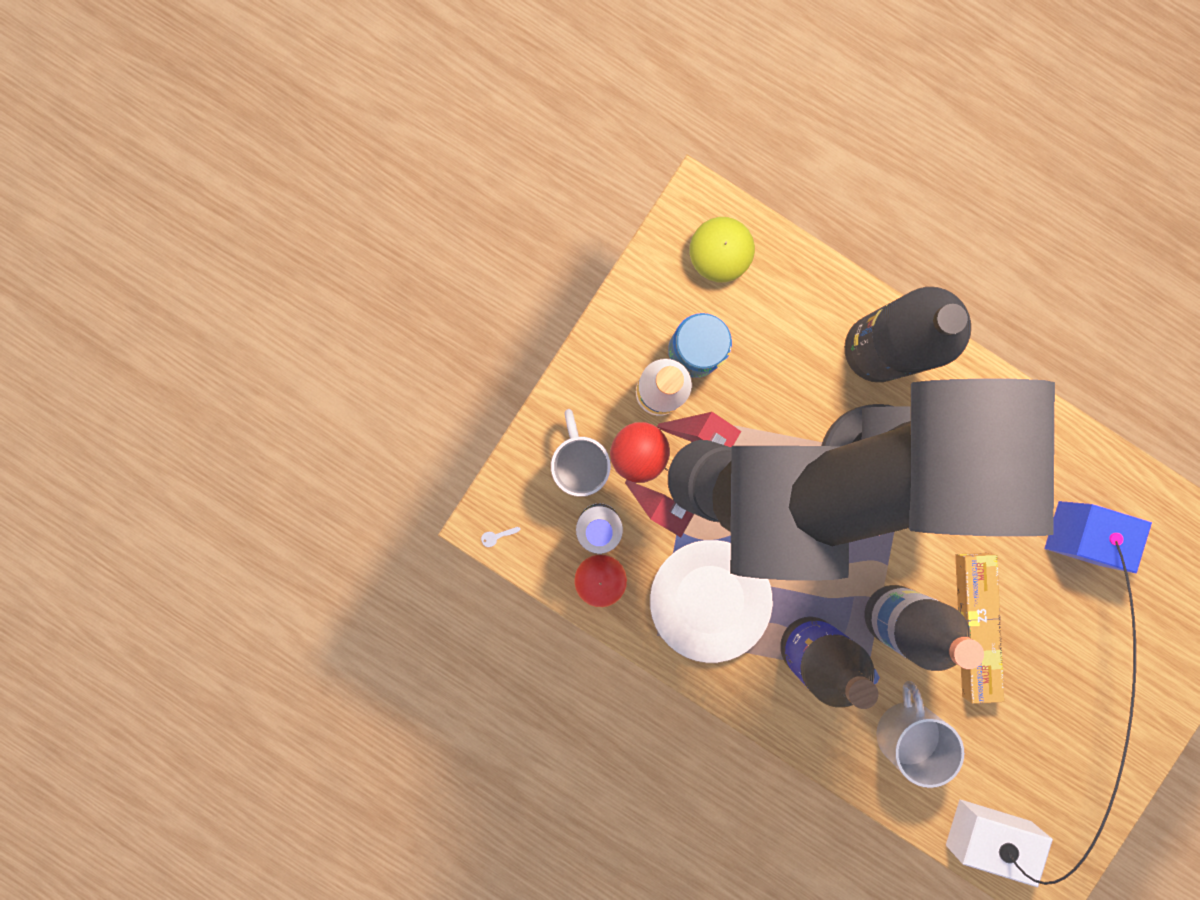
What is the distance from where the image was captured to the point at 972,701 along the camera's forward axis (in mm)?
1442

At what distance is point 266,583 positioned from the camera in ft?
6.943

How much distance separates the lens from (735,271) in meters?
1.429

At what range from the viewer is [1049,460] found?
2.803 ft

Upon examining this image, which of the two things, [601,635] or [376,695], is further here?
[376,695]

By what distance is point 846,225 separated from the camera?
2.121 meters

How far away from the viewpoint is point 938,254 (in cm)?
212.1

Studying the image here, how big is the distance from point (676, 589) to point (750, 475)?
50.7 centimetres

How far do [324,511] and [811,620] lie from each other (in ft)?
3.333

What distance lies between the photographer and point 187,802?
83.19 inches

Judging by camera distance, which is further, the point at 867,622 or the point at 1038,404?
the point at 867,622

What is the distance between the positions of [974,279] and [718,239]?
2.911ft

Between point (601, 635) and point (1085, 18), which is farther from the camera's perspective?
point (1085, 18)

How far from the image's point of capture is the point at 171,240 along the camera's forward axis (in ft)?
6.958

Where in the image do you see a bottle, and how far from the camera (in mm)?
(829, 663), 1267 mm

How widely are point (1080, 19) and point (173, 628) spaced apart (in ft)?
6.491

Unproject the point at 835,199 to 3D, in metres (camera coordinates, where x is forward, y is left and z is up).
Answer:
(2.121, -0.427, 0.454)

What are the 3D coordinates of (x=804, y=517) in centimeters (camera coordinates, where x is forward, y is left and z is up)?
(97.0, -16.9, -5.6)
